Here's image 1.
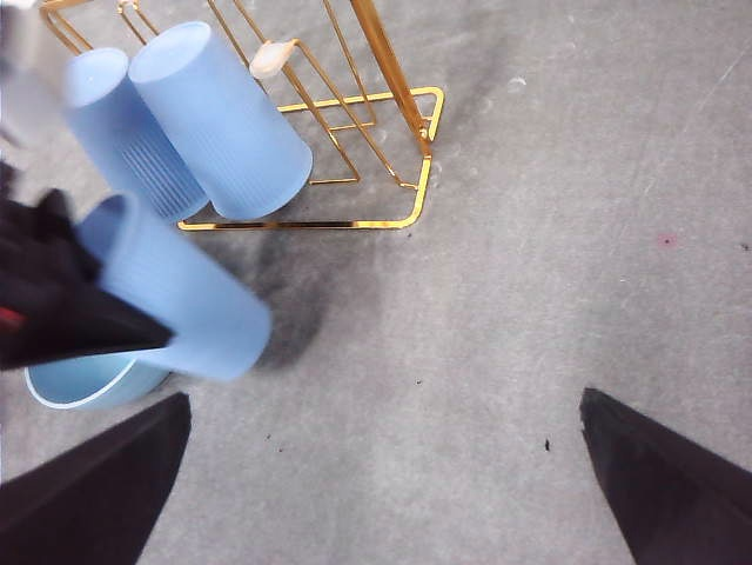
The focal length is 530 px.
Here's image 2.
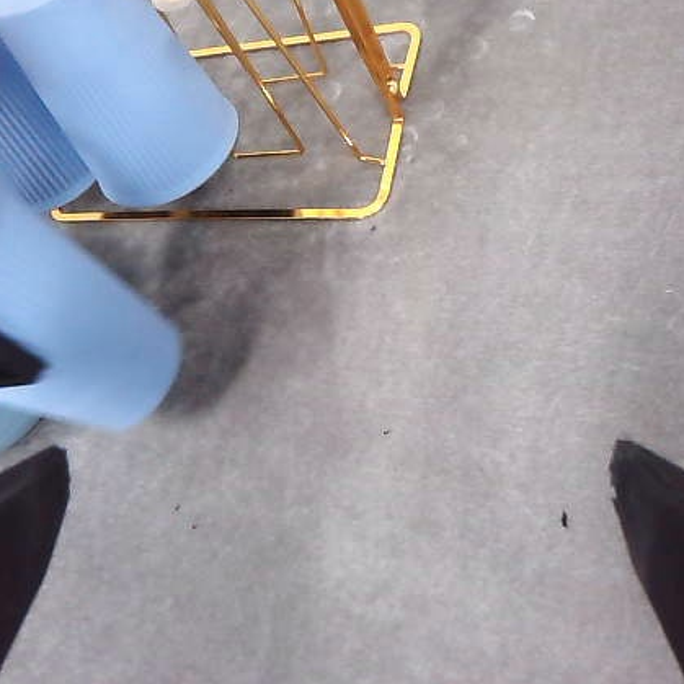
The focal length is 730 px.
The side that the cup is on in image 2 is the left.
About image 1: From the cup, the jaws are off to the right as seen in the photo.
